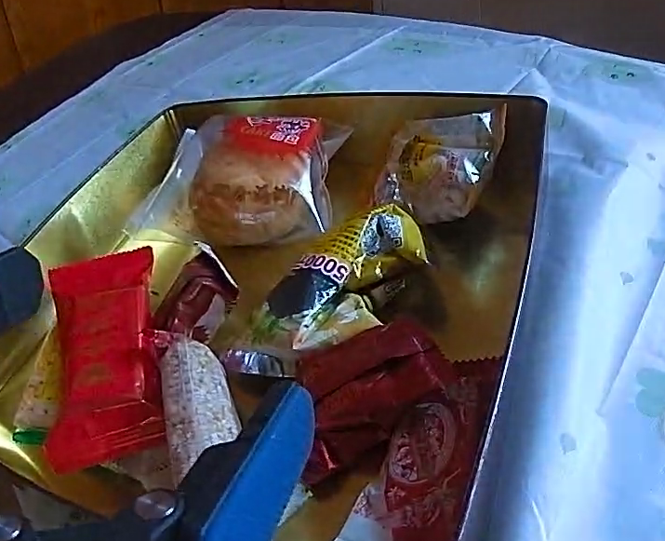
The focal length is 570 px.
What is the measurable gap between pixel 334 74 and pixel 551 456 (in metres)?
0.410

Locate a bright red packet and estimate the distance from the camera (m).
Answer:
[103,367], 0.239 m

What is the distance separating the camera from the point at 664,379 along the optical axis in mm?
209

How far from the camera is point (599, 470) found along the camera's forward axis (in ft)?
0.614

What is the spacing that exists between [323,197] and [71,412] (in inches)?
6.69

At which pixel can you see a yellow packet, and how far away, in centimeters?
(364, 250), 27.1 centimeters

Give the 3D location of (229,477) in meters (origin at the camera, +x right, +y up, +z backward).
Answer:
(-0.018, -0.033, -0.088)

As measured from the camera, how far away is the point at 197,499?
3.28 inches

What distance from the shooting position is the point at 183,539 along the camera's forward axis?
76 mm

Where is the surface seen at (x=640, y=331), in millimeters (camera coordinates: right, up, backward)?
(136, -29, -229)

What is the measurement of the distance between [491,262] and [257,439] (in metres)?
0.209

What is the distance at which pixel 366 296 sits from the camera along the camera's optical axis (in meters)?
0.266

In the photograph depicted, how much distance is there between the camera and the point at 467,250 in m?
0.293

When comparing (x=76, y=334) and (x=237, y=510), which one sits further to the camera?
(x=76, y=334)

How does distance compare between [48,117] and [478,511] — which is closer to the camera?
[478,511]

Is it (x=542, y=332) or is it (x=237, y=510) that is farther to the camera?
(x=542, y=332)

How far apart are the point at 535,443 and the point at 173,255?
0.228m

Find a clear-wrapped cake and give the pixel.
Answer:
[257, 185]

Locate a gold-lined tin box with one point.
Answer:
[526, 236]

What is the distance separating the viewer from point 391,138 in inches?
13.65

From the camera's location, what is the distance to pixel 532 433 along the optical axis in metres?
0.201
